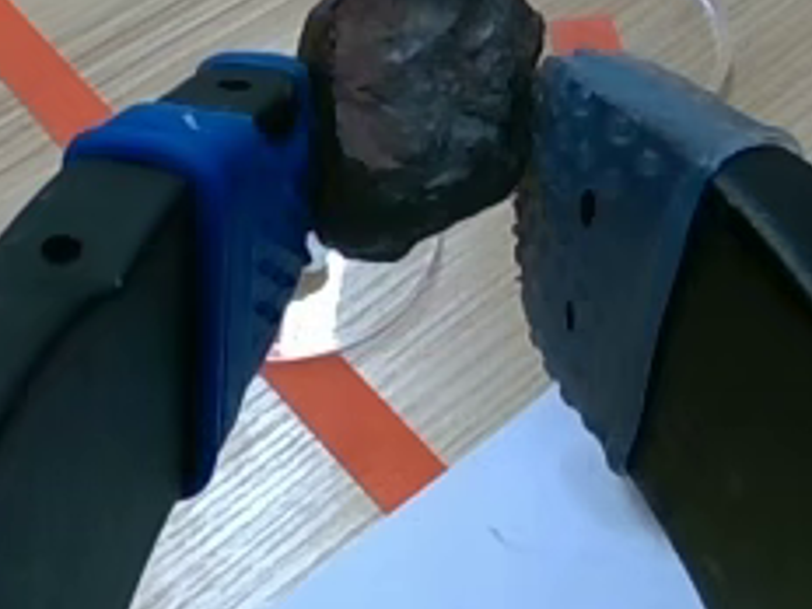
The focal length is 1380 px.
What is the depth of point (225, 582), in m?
0.319
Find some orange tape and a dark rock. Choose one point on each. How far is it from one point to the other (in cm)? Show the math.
Orange tape: pixel (327, 390), depth ≈ 35.2 cm
Dark rock: pixel (418, 43), depth ≈ 13.9 cm
Gap in the image plane ≈ 8.0 cm
Depth gap = 35.2 - 13.9 = 21.3 cm
Straight-line distance = √(gap in the image plane² + depth gap²) = √(8.0² + 21.3²) = 22.8 cm
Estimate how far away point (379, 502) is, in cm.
33.1
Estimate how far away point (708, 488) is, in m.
0.115
